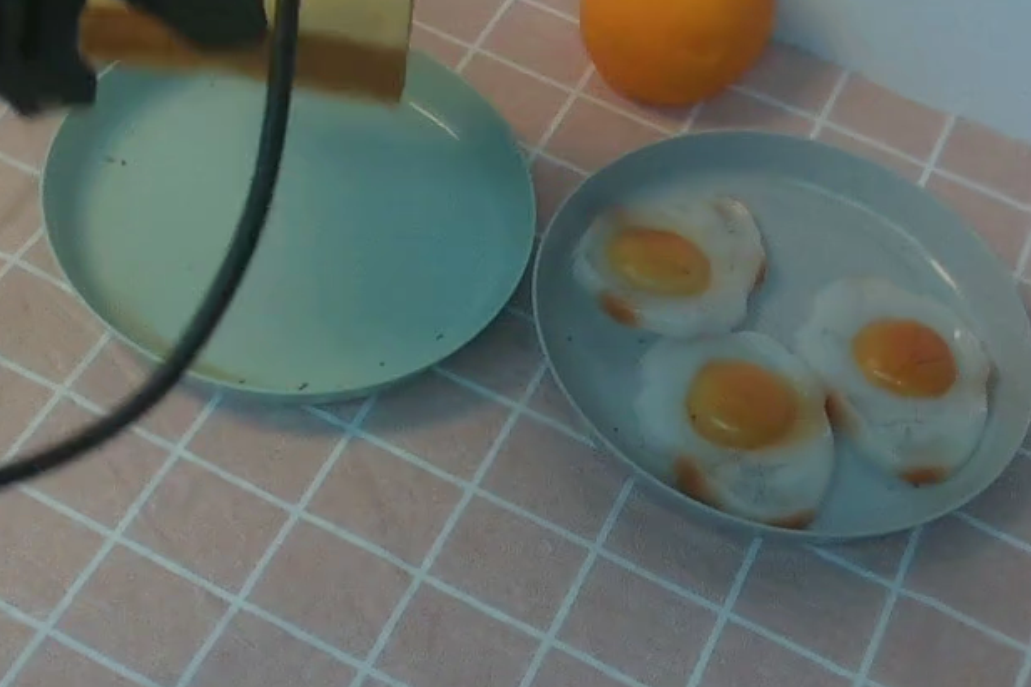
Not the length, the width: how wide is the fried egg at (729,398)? 6.9 cm
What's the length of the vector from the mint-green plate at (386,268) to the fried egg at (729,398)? 13.8 cm
